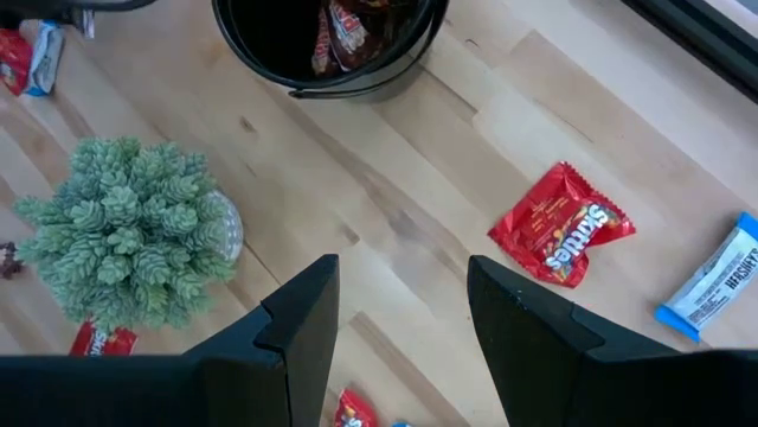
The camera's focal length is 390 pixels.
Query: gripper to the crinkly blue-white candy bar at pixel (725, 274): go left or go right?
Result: Right
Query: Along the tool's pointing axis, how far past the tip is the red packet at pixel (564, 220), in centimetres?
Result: Approximately 16.8 cm
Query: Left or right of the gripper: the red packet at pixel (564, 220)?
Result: Right
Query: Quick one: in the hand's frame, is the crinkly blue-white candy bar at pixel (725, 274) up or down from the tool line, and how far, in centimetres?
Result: Down by 7.5 cm
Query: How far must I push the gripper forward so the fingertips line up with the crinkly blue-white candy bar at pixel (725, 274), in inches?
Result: Approximately 5.2 in
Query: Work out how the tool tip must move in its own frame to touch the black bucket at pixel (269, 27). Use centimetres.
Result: Left by 9.1 cm, up by 8.3 cm, forward by 21.8 cm
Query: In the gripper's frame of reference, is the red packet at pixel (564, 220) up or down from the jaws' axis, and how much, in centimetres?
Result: Down by 5.1 cm
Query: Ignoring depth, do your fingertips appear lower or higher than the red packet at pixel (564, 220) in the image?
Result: Lower
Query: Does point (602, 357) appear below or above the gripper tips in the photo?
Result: Below
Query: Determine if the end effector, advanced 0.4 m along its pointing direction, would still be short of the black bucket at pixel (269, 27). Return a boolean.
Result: False
